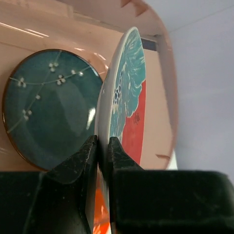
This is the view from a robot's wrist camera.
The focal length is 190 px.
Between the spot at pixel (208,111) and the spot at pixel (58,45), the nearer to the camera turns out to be the spot at pixel (58,45).
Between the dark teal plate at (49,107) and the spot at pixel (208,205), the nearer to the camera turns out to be the spot at pixel (208,205).
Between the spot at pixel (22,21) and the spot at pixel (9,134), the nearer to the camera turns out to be the spot at pixel (9,134).
